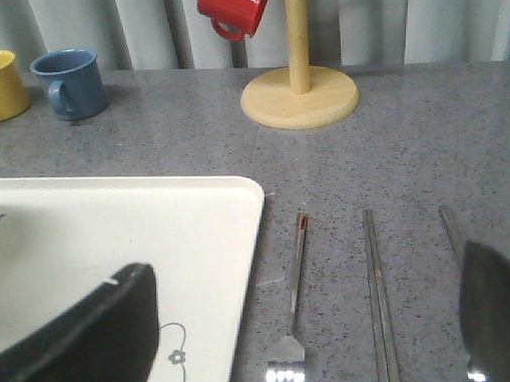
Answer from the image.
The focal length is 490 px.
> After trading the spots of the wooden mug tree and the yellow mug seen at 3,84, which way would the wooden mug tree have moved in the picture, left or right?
left
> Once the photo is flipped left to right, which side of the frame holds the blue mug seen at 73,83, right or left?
right
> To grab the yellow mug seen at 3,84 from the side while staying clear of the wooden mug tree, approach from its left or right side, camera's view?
left
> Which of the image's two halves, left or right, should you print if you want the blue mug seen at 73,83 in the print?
left
